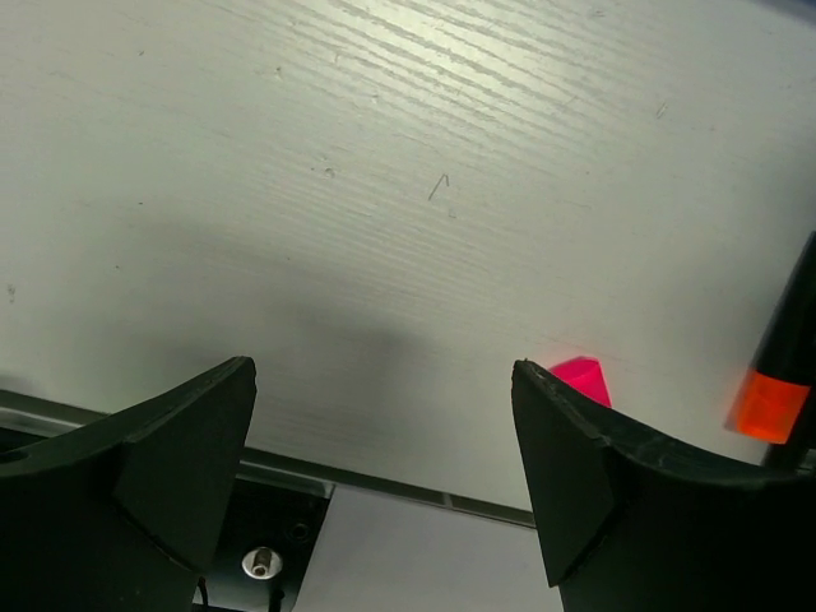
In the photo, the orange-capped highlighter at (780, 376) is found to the right of the gripper.
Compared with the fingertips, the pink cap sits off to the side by 9.0 centimeters right.
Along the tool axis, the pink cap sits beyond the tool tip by 4.4 centimeters.
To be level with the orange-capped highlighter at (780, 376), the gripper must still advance 4.7 centimeters.
